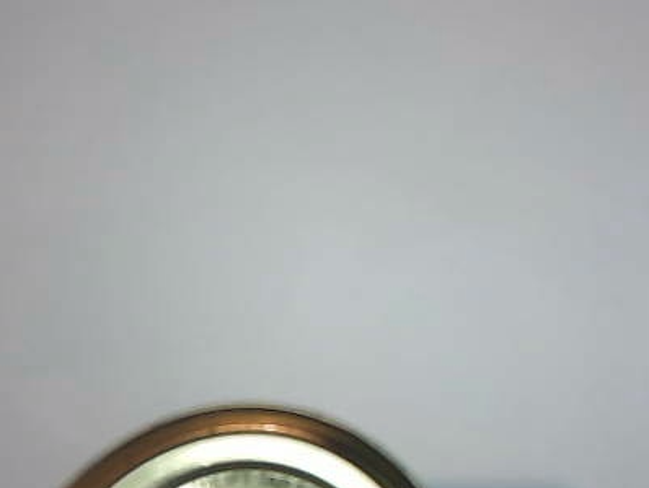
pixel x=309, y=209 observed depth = 24 centimetres.
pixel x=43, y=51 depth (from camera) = 30 centimetres.
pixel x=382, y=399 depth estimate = 20 centimetres.
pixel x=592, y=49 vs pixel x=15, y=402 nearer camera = Pixel x=15, y=402.
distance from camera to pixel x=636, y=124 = 24 centimetres.
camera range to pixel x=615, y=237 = 22 centimetres.
